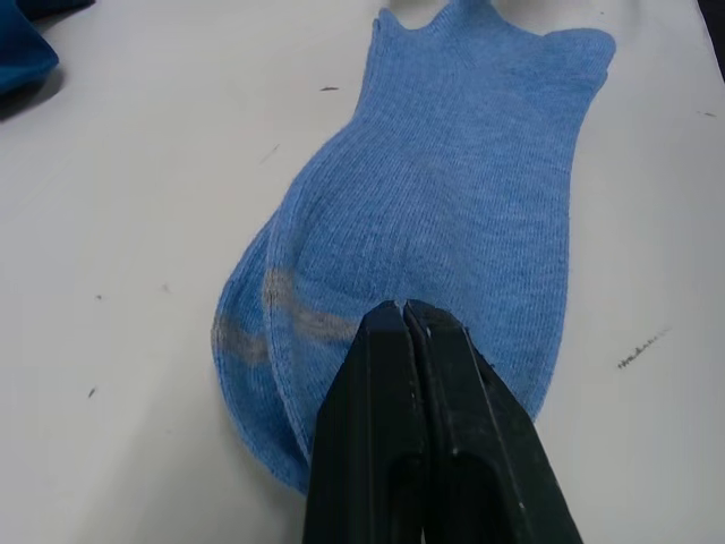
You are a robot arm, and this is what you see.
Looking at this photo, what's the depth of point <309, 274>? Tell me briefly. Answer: The distance from the camera to point <309, 274> is 10.7 centimeters.
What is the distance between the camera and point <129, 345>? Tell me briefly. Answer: The scene depth at point <129, 345> is 11.5 centimeters.
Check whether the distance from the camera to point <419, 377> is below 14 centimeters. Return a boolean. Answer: true
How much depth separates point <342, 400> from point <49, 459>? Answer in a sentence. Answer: The depth gap between point <342, 400> and the farther point <49, 459> is 3.4 centimeters.
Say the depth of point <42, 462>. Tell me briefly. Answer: The distance between the lens and point <42, 462> is 9.9 centimeters.
